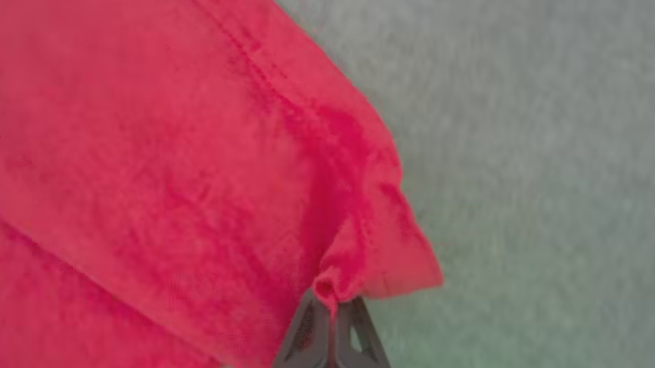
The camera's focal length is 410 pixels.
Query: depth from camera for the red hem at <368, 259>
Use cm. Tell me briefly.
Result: I'd estimate 10.7 cm.
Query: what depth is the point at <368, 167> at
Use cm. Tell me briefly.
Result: Approximately 11.6 cm.
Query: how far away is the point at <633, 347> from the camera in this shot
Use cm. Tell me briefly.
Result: Looks like 10.8 cm.
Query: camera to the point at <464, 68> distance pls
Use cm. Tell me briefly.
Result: It's 13.6 cm away.
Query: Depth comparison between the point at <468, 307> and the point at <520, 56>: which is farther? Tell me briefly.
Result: That would be the point at <520, 56>.
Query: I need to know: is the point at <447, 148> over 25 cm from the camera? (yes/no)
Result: no
